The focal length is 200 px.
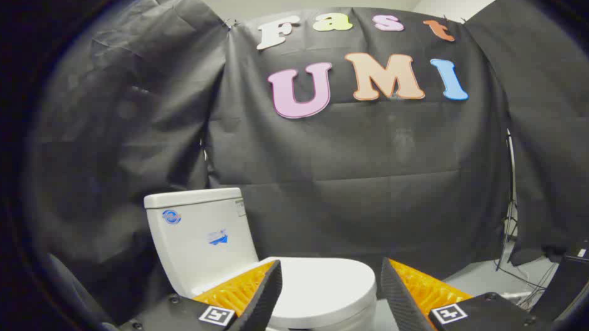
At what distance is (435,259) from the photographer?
649 mm

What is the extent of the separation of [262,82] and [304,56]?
0.848 ft

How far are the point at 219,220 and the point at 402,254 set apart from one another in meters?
0.720

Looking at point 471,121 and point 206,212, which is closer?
point 206,212

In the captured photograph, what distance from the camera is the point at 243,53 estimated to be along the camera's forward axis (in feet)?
3.311

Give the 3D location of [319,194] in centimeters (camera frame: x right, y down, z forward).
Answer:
(9.8, 12.9, 79.6)

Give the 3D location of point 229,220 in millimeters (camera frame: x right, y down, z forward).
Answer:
(-215, 192, 611)

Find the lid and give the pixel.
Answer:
(324, 288)

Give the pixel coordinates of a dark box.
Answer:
(569, 277)

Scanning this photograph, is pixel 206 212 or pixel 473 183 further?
pixel 473 183

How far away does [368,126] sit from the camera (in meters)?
0.793

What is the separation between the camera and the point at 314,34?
925 mm

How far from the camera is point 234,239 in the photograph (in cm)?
60.1

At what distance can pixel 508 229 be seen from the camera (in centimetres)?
55.9

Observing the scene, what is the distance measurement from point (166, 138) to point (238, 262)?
2.048 ft

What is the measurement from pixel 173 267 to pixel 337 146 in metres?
0.741

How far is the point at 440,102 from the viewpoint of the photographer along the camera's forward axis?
28.31 inches

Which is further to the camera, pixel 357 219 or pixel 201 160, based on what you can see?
pixel 201 160

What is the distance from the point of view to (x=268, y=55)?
0.969 metres
